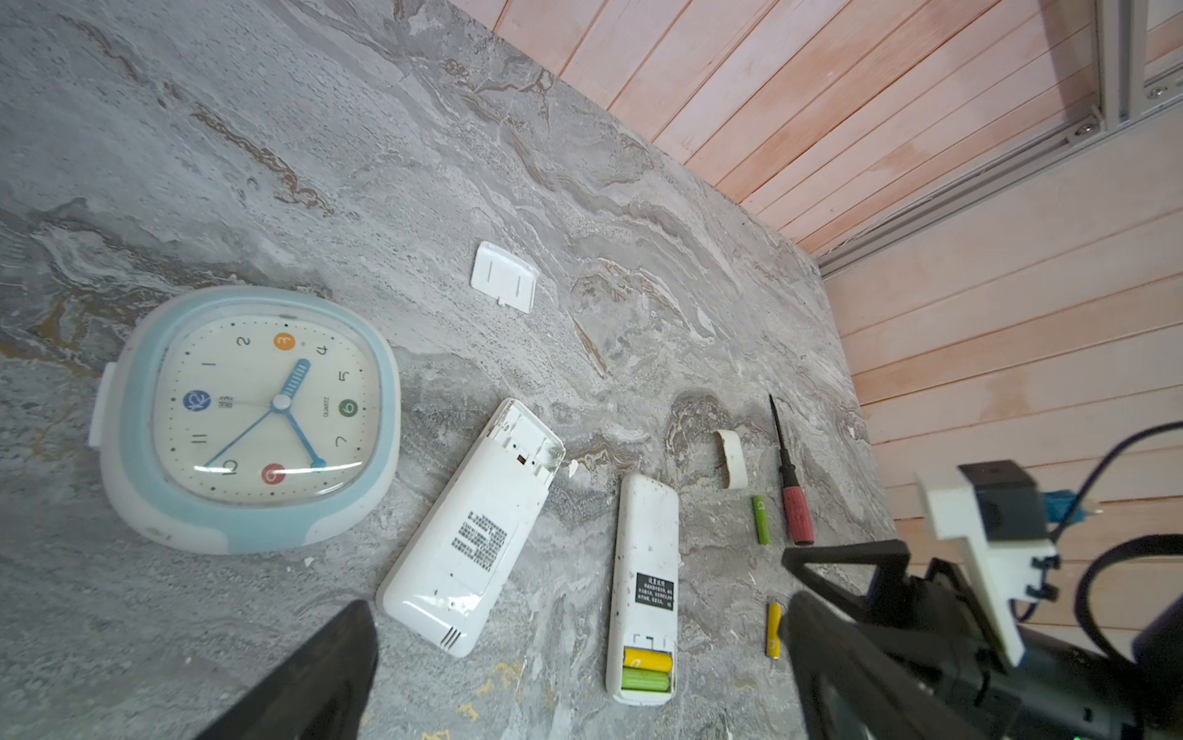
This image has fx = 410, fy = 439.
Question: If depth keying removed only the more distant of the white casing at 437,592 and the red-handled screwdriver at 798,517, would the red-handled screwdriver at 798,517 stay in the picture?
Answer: no

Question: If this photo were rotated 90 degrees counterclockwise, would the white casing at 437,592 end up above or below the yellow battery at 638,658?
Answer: below

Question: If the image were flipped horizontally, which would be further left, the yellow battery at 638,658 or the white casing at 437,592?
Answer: the yellow battery

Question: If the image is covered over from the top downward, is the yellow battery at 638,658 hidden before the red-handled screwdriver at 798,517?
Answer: no

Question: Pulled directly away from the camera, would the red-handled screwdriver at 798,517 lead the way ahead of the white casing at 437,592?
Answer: yes

